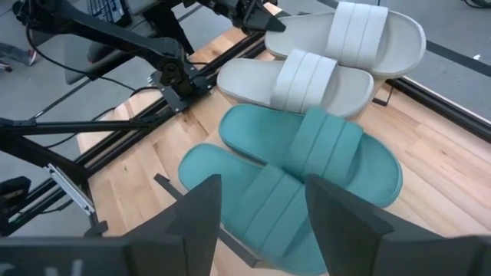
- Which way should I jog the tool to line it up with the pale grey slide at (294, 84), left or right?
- Right
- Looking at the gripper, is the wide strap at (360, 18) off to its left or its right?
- Right
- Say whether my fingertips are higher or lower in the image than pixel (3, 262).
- Higher
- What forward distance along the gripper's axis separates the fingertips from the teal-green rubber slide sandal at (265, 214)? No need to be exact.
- 13 cm
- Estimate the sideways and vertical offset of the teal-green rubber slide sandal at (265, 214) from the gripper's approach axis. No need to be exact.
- Right by 1 cm; down by 12 cm
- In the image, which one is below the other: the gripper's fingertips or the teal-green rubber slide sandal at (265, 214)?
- The teal-green rubber slide sandal at (265, 214)
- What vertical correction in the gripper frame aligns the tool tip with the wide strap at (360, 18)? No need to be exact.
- Up by 9 cm
